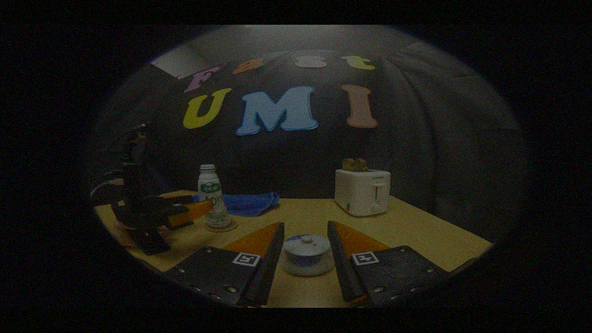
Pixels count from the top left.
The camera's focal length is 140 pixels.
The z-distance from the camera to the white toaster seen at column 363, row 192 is 37 cm.
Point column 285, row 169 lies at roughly 60 cm from the camera.
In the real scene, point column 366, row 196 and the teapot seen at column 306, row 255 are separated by 30 cm, point to point.
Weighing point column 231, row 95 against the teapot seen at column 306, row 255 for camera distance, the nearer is the teapot seen at column 306, row 255.
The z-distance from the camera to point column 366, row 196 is 37 cm.
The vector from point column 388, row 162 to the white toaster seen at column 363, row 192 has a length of 34 cm.
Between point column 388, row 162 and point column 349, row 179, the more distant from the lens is point column 388, row 162.
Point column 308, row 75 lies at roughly 52 cm from the camera.
